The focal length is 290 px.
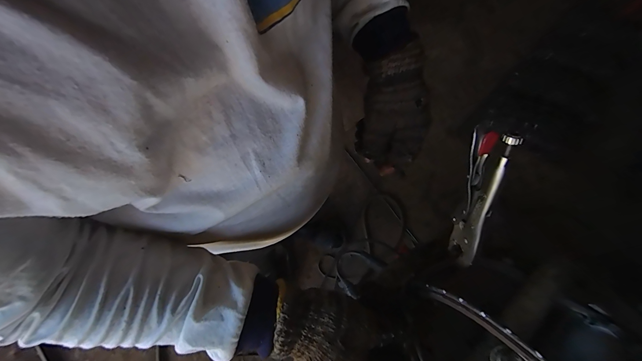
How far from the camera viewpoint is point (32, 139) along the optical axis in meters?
0.136

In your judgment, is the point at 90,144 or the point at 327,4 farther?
the point at 327,4

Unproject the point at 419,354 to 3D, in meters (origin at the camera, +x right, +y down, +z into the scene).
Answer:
(0.097, 0.169, 0.286)

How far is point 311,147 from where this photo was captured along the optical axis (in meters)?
0.265

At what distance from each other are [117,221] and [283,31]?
21.6cm

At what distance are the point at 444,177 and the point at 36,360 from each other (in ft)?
5.727

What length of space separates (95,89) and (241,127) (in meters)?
0.100

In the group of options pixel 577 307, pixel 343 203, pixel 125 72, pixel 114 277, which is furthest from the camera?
pixel 343 203

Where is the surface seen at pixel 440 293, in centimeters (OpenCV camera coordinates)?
(12.6, 11.9, 30.8)

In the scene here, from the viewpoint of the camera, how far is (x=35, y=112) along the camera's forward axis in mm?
133

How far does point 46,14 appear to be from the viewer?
0.117 m

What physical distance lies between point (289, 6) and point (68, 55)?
0.136m

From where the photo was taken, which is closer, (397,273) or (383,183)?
(397,273)

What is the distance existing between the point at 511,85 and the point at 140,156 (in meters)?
2.010

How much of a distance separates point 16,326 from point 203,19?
0.247 metres

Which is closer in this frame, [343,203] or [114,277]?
[114,277]

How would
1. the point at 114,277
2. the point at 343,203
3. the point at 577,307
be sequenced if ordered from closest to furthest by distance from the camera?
1. the point at 114,277
2. the point at 577,307
3. the point at 343,203

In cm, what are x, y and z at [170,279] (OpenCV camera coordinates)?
(-13.1, 8.6, 25.8)

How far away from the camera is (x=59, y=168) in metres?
0.150

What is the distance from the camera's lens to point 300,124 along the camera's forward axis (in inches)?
9.77

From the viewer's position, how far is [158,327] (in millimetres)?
243

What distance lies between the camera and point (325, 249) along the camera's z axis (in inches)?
47.62

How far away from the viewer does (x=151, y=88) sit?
0.519 feet
